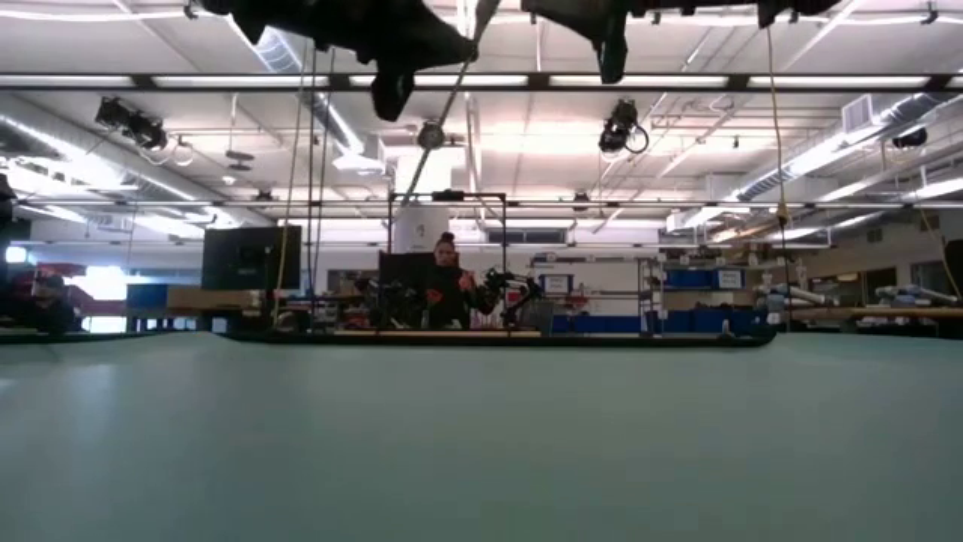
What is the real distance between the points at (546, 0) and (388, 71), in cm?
15.7
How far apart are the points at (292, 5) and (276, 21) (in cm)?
2.9
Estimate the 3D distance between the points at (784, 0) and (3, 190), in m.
0.653
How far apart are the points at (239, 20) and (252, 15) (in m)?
0.016
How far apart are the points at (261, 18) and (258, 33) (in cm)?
1.5
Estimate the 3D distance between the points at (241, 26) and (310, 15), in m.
0.067
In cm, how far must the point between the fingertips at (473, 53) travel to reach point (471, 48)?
0.5
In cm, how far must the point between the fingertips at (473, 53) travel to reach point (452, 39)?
2.2
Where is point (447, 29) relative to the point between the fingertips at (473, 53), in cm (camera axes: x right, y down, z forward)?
-2.2, -1.8, -0.7
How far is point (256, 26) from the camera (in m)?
0.453
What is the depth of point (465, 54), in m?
0.433
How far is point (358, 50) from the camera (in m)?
0.440
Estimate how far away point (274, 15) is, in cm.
43.8
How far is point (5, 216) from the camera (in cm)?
41.6
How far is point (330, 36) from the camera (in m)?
0.438
